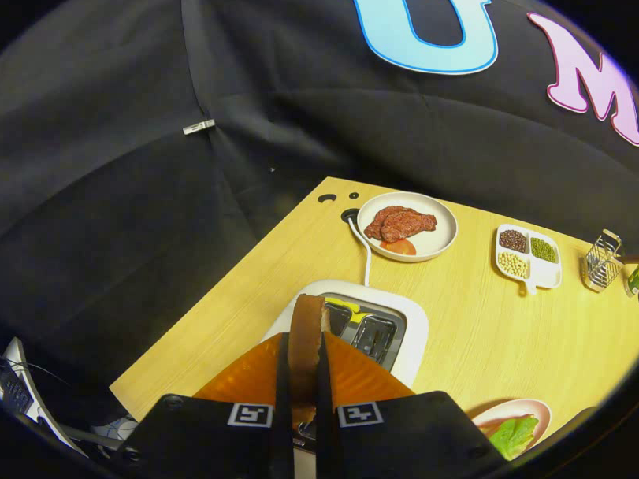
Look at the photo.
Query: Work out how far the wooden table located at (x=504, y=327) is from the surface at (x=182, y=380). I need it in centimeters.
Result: Approximately 48.8 cm.
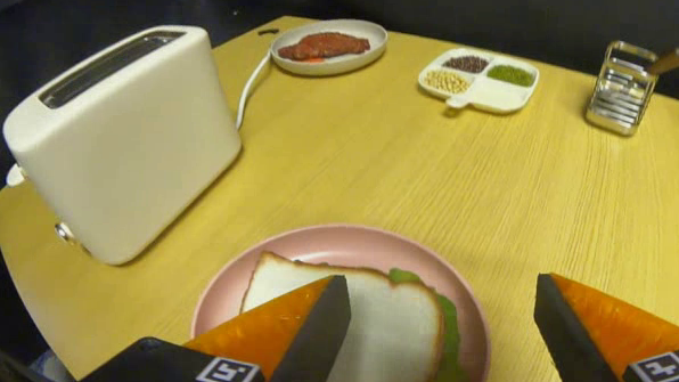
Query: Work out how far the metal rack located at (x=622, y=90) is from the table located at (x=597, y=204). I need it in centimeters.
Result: Approximately 19.1 cm.
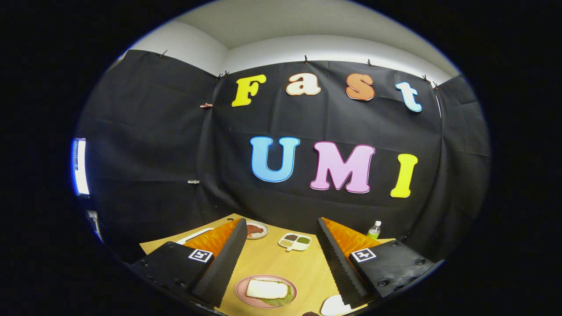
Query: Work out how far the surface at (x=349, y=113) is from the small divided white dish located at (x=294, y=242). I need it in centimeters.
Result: Approximately 87.5 cm.
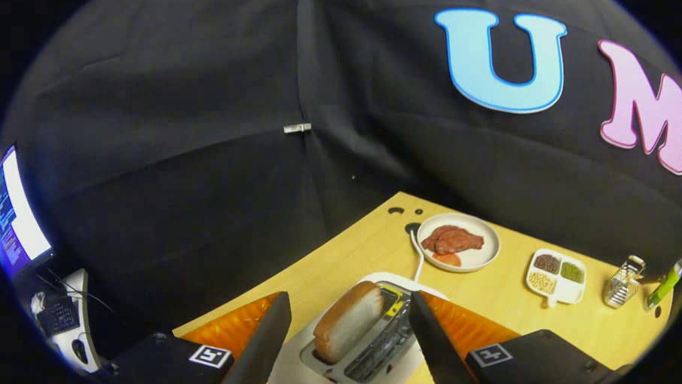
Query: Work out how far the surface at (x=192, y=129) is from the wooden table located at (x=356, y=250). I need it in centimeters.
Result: Approximately 61.6 cm.
